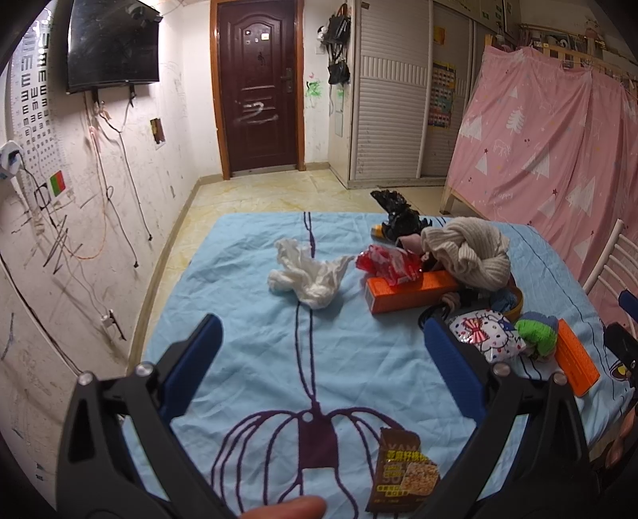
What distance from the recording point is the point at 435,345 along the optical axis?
0.315 feet

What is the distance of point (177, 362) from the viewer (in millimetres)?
70

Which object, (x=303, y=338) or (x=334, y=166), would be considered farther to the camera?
(x=334, y=166)

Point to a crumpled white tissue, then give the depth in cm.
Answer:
(307, 276), 22.3 cm

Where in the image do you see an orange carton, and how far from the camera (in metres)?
(411, 292), 0.207 metres

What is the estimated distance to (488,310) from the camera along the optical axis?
0.583 feet

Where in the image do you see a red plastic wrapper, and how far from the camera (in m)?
[387,264], 0.216 m

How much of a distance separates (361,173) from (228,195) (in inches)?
49.22

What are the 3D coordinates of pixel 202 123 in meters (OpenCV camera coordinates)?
(-1.198, -1.285, 2.004)

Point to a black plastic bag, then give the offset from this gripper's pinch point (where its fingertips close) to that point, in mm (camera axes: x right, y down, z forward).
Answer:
[399, 216], offset (85, -75, 131)

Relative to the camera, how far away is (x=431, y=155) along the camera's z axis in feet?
7.311

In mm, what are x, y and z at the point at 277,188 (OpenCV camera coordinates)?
(-418, -593, 2217)

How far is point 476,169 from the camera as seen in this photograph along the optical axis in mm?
1451

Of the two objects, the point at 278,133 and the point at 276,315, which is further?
the point at 278,133

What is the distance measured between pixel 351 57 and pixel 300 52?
26.21 inches

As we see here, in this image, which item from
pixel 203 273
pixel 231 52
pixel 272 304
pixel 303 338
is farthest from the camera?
pixel 231 52

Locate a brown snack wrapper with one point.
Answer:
(403, 475)

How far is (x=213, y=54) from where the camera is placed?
158.3 centimetres

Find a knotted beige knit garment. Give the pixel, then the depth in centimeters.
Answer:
[467,252], 19.2 centimeters

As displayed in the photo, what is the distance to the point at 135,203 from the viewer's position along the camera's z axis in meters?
1.018

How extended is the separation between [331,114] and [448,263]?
240.8 cm

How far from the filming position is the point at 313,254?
0.931 ft

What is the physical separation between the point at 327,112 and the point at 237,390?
262.7 centimetres
